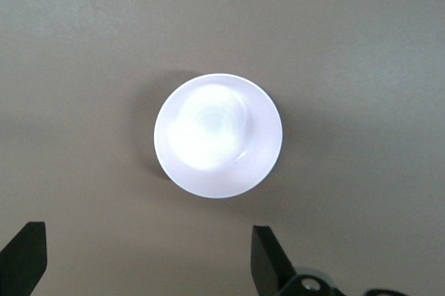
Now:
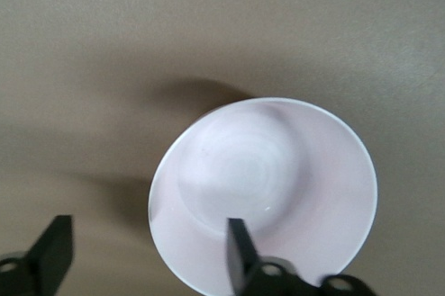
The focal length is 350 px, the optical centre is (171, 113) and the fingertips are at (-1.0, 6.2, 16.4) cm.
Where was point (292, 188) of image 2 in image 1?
[242, 134]
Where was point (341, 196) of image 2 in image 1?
[269, 135]
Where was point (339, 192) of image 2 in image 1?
[267, 133]
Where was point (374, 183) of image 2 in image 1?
[281, 130]
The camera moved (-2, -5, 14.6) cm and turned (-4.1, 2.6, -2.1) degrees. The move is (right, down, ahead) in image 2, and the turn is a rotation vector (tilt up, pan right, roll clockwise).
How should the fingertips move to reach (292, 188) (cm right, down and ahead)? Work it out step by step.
Match in image 1: (242, 134)
Lens distortion: small
Corrected for the turn = (242, 134) rotated by (4.1, -2.6, 2.1) degrees = (225, 111)
Parallax in y = 111 - 188 = -77 px
Pixels from centre = 111 - 113 = -2 px
Depth = (focal length · move down - pixels from centre · move ahead) / parallax = (350 · (-5) - (-2) · 14.6) / (-77) = (-1750 - (-29.2)) / (-77) = -1720.8 / (-77) = 22.3 cm
Right of the camera = (x - centre x) · depth / focal length = (292 - 171) · 22.3 / 350 = 7.7 cm
Down from the camera = (y - centre y) · depth / focal length = (188 - 113) · 22.3 / 350 = 4.8 cm
Offset = (right, down, depth) - fingertips = (7.7, 4.8, 22.3) - (-1.0, 6.2, 16.4) = (8.7, -1.4, 5.9) cm
Would closing now pinch that exact spot? no
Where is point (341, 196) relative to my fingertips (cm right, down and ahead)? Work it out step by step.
Match in image 1: (269, 135)
Lens distortion: small
Corrected for the turn = (269, 135) rotated by (4.1, -2.6, 2.1) degrees = (251, 113)
Parallax in x = 251 - 341 = -90 px
Pixels from centre = 251 - 171 = 80 px
Depth = (focal length · move right - pixels from centre · move ahead) / parallax = (350 · (-2) - 80 · 14.6) / (-90) = (-700 - 1168) / (-90) = -1868 / (-90) = 20.8 cm
Right of the camera = (x - centre x) · depth / focal length = (341 - 171) · 20.8 / 350 = 10.1 cm
Down from the camera = (y - centre y) · depth / focal length = (196 - 113) · 20.8 / 350 = 4.9 cm
Offset = (right, down, depth) - fingertips = (10.1, 4.9, 20.8) - (-1.0, 6.2, 16.4) = (11.1, -1.3, 4.4) cm
Would closing now pinch that exact spot? no
